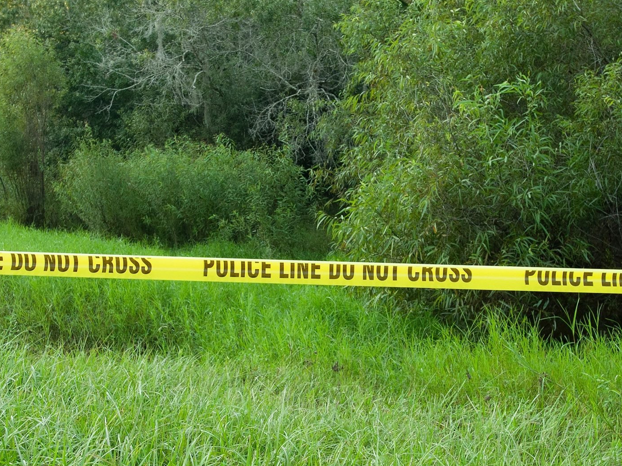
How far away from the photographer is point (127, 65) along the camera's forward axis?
19143 mm

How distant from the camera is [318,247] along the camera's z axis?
1446cm

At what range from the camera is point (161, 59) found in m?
18.0

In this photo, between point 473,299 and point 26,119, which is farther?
point 26,119

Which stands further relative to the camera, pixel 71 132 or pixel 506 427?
pixel 71 132

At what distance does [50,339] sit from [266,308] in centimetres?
207

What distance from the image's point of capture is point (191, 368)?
469cm

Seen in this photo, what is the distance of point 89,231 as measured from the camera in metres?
13.8

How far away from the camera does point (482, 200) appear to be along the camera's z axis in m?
6.65

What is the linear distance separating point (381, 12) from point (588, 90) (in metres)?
5.92

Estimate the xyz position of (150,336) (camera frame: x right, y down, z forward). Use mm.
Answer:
(-1498, 963, 6713)

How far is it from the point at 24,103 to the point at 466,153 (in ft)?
40.1

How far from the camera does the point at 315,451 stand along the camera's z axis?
3.06 metres

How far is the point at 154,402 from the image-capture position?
11.5 ft

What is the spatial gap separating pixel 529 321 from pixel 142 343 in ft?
11.3

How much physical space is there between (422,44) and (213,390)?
491cm

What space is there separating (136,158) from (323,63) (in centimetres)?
577

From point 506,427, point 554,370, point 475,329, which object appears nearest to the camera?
point 506,427

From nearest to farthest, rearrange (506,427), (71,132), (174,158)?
(506,427) → (174,158) → (71,132)

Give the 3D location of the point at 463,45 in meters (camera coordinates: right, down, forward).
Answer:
(1.51, -1.87, 7.60)

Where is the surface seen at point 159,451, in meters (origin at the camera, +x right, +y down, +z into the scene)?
(-0.61, 0.88, 2.89)

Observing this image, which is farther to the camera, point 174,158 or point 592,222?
point 174,158

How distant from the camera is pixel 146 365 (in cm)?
444
